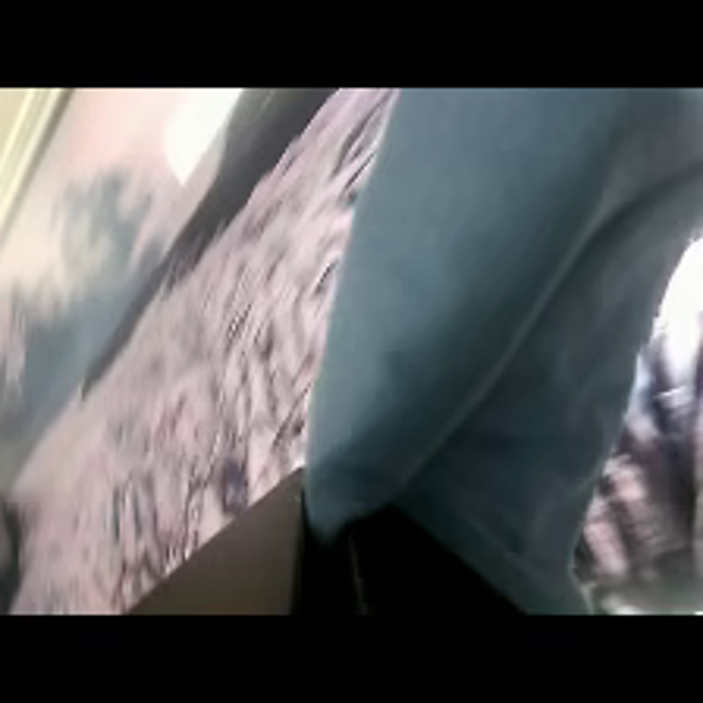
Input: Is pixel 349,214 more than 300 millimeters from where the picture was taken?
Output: yes
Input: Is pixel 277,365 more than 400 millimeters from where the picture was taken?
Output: yes
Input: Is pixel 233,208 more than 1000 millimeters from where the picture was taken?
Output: no
